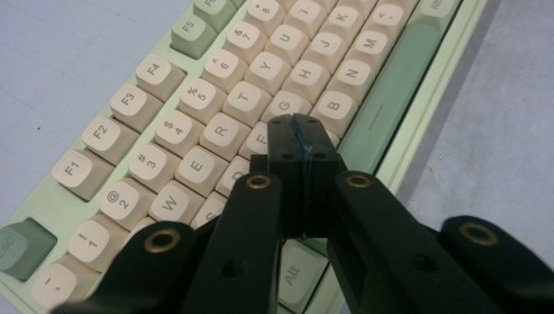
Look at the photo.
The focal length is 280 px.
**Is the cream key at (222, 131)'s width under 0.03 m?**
Yes.

